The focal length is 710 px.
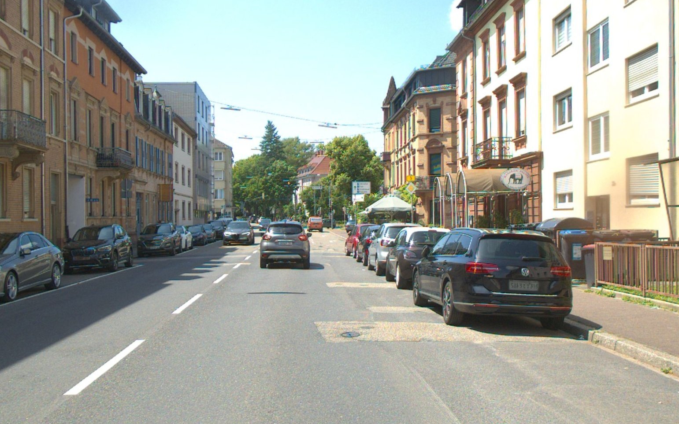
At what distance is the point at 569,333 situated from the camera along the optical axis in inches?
422

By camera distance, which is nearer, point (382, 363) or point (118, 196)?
point (382, 363)

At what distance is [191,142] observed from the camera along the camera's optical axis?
70165 mm

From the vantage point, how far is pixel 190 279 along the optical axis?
19822 mm

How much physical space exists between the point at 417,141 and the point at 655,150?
125ft

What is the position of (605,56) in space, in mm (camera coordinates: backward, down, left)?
(-22794, -4680, -8393)

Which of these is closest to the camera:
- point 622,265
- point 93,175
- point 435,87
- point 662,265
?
point 662,265

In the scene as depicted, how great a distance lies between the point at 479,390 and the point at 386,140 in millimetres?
74095

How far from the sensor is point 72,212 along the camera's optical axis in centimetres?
3378

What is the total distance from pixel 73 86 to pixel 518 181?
19.9 m

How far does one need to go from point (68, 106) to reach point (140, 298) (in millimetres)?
19219

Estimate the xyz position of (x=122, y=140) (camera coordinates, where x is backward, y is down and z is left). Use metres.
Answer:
(-41.65, -4.01, 12.80)

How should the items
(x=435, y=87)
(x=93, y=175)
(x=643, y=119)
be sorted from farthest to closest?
(x=435, y=87), (x=93, y=175), (x=643, y=119)

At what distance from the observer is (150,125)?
4815 centimetres

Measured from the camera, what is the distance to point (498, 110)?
33.8 metres

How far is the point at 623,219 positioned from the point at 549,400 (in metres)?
16.0

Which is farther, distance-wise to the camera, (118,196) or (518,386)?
(118,196)

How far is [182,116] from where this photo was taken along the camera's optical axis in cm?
7151

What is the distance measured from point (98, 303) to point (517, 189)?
1916cm

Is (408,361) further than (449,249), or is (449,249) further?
(449,249)

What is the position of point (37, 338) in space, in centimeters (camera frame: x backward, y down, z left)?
(-962, 166, 415)

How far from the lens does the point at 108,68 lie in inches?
1520

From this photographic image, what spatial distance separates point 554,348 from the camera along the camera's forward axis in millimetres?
9065
